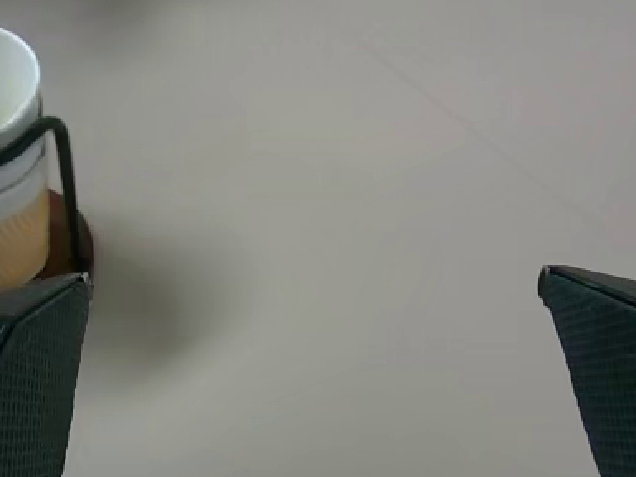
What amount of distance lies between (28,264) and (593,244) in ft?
1.118

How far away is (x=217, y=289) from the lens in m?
0.347

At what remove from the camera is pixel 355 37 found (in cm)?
51.1

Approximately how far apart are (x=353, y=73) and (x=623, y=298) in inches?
16.37

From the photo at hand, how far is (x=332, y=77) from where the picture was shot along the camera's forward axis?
0.476 m

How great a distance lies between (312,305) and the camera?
0.357 m

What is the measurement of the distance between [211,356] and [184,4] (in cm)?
29.5

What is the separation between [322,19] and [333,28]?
0.59 inches

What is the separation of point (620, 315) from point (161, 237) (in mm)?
295

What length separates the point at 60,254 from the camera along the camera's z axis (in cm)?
30.7

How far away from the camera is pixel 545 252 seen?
0.421 metres

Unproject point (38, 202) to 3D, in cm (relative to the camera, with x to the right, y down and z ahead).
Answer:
(-11.5, -1.4, 25.9)

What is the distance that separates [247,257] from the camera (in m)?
0.363

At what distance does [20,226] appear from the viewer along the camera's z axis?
257 millimetres

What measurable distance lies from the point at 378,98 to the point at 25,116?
301 millimetres

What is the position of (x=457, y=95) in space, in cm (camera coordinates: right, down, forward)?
(10.4, -10.7, 49.6)

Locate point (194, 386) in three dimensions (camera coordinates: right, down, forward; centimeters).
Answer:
(-6.0, 7.2, 31.4)

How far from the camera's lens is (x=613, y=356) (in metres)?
0.091
